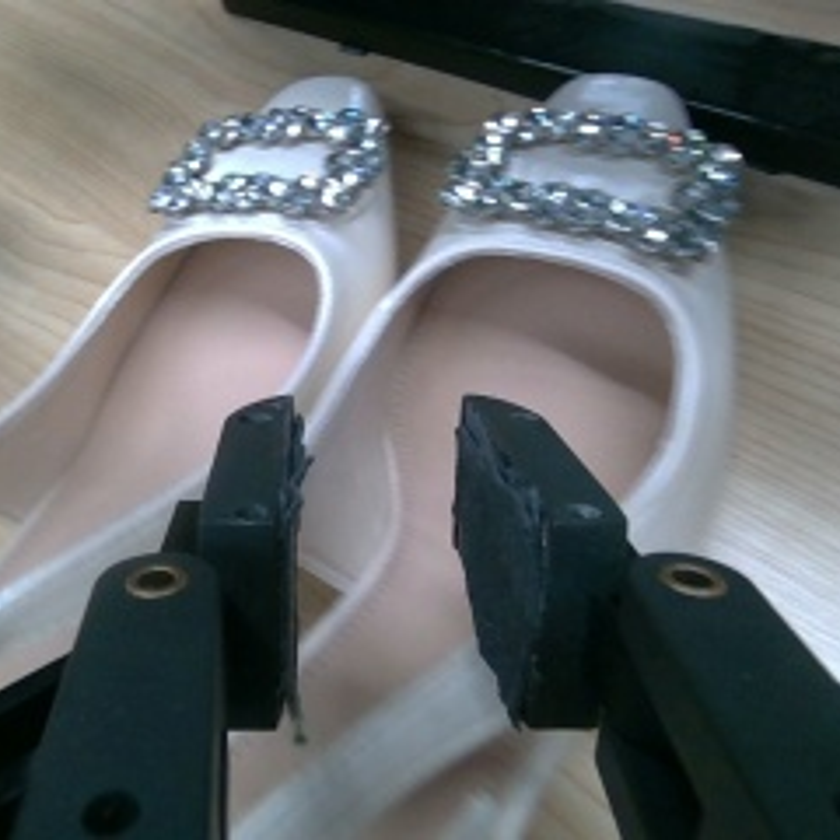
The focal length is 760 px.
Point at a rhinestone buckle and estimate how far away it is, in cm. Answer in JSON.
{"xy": [677, 232], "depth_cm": 14.5}
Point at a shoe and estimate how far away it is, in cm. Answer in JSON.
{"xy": [558, 306], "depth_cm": 17.7}
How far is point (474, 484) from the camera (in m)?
0.094
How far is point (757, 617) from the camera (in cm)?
6.5
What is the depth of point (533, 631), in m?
0.077
